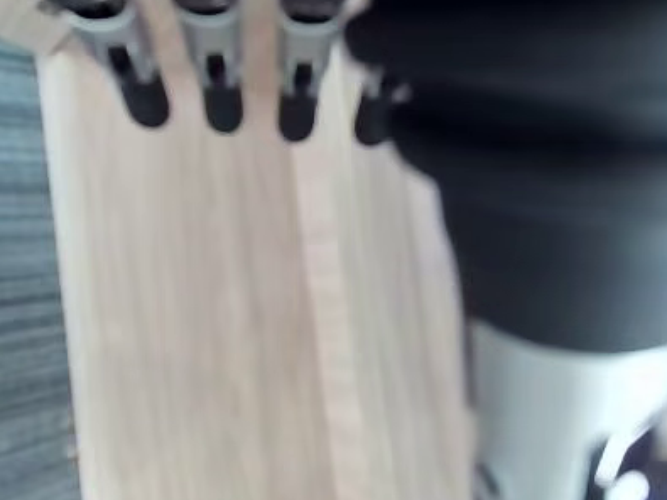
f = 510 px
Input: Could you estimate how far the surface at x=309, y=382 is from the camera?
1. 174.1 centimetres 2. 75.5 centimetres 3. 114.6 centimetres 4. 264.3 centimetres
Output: 2.
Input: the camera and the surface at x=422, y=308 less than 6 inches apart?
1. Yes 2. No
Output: 2.
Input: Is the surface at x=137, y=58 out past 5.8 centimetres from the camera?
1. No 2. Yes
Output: 2.
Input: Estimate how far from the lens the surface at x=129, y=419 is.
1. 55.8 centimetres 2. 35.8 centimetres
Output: 1.
